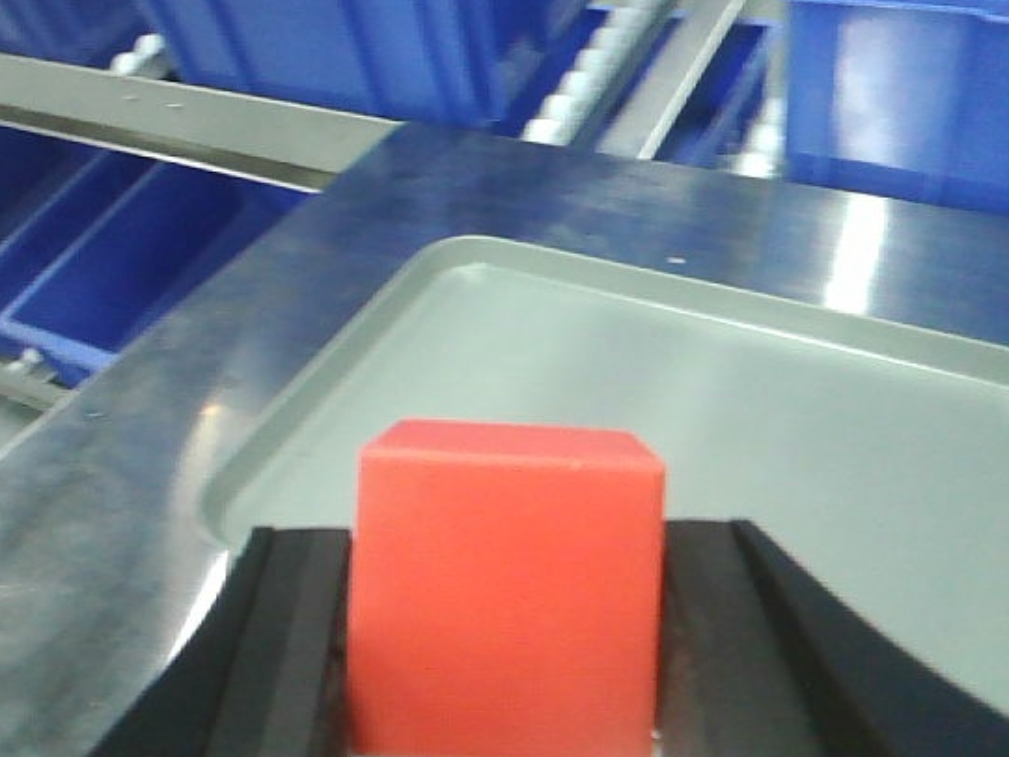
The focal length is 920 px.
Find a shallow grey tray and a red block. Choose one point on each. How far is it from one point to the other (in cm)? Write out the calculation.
Shallow grey tray: at (726, 385), depth ≈ 44.6 cm
Red block: at (506, 593), depth ≈ 10.1 cm
Gap in the image plane ≈ 10.7 cm
Depth gap = 44.6 − 10.1 = 34.5 cm
Distance = √(gap in the image plane² + depth gap²) = √(10.7² + 34.5²) = 36.1 cm
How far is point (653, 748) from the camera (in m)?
0.107
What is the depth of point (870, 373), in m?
0.436
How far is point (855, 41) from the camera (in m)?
0.518
